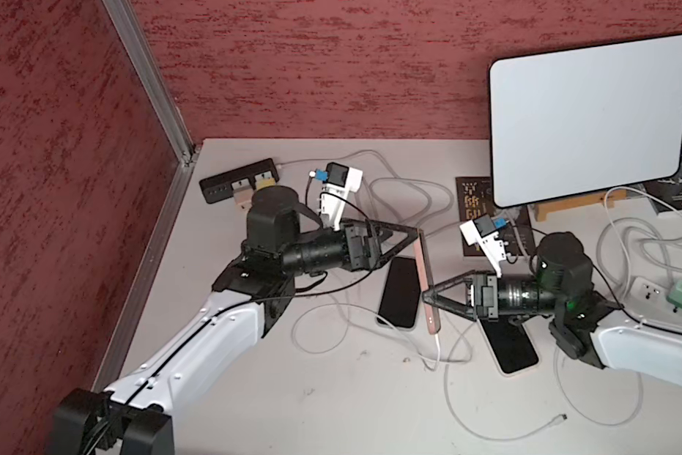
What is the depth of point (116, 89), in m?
0.997
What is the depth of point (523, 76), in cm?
94.5
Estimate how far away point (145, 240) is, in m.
1.112
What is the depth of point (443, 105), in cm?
117.8
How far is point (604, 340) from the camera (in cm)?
63.3
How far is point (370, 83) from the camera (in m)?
1.130
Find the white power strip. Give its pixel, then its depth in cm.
(642, 295), 96.6 cm
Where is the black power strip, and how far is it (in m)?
(218, 187), 1.115 m
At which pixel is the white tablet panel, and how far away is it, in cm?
(621, 109), 104.3 cm
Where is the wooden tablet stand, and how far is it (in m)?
(541, 211), 1.081 m
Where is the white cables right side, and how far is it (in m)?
(638, 223), 1.112 m
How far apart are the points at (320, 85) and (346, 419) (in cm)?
66.6
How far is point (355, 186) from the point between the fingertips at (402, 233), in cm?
10.3
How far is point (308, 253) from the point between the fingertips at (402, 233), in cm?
14.8
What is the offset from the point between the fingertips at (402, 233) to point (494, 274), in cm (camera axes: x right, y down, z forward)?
12.5, 5.0, -6.8
